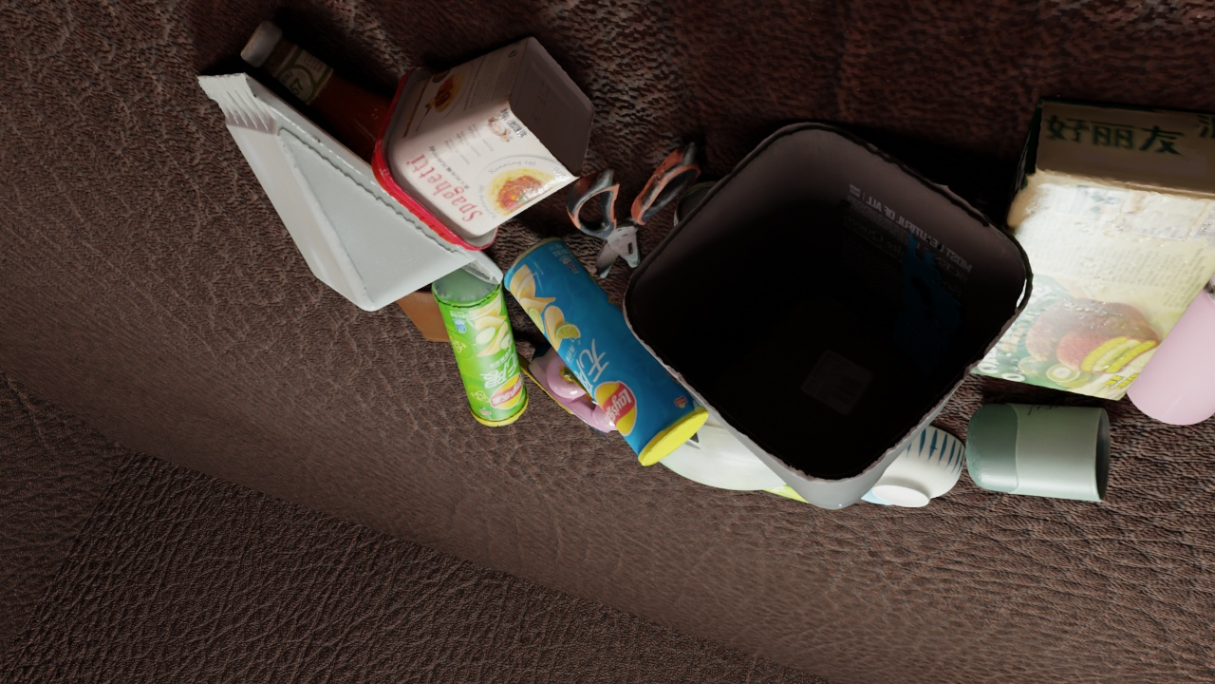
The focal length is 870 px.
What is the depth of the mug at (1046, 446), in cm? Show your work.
Edge pixels: (965, 448), (1110, 455)
Real size parallel to the image plane: about 13.3 cm
Apparent size = sqrt((1110 - 965)^2 + (455 - 448)^2) = 145 px
Distance = focal length * real size / apparent size = 870 * 13.3 / 145 = 79.8 cm
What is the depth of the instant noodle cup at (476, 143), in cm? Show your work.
Edge pixels: (405, 194), (565, 72)
Real size parallel to the image plane: about 14.4 cm
Apparent size = sqrt((565 - 405)^2 + (194 - 72)^2) = 201 px
Distance = focal length * real size / apparent size = 870 * 14.4 / 201 = 62.3 cm
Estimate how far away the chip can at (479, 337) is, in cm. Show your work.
Edge pixels: (459, 269), (509, 424)
Real size parallel to the image plane: about 17.8 cm
Apparent size = sqrt((509 - 459)^2 + (424 - 269)^2) = 163 px
Distance = focal length * real size / apparent size = 870 * 17.8 / 163 = 95.0 cm
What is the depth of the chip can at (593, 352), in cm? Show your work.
Edge pixels: (527, 250), (681, 446)
Real size parallel to the image plane: about 21.8 cm
Apparent size = sqrt((681 - 527)^2 + (446 - 250)^2) = 249 px
Distance = focal length * real size / apparent size = 870 * 21.8 / 249 = 76.2 cm
